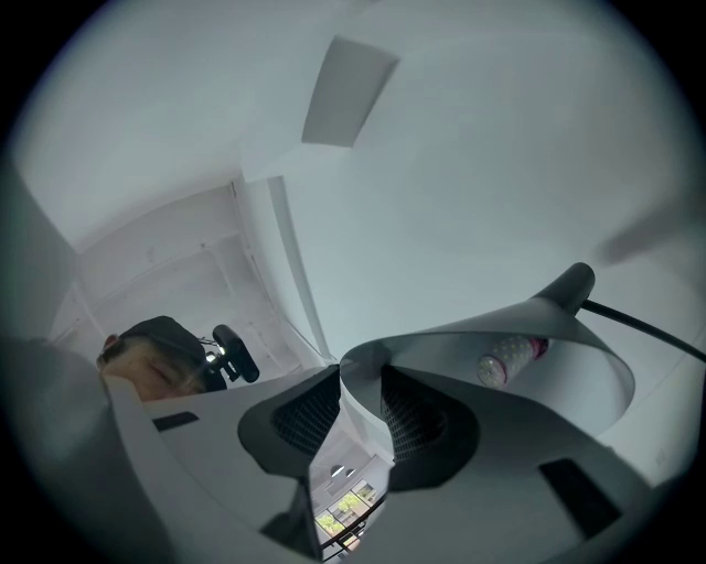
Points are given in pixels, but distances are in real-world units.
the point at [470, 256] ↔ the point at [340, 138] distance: 34.8 cm
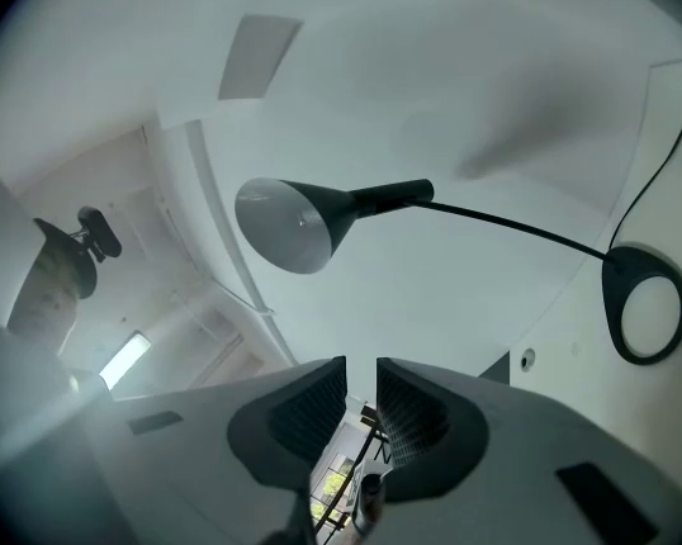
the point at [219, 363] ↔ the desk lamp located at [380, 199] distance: 333.9 cm
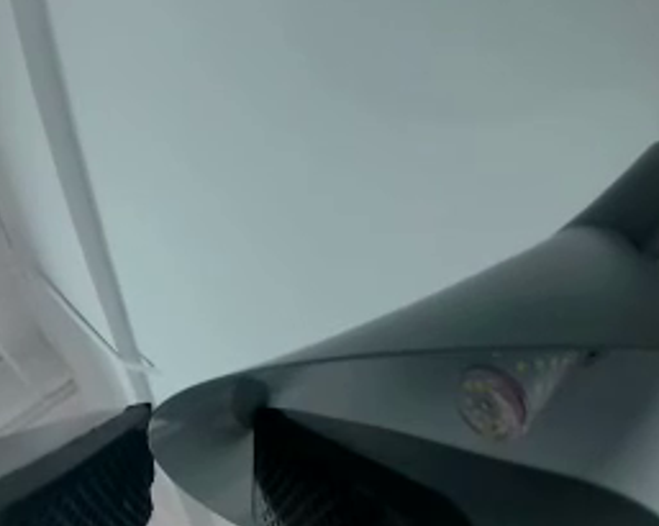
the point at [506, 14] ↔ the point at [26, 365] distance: 276.7 cm
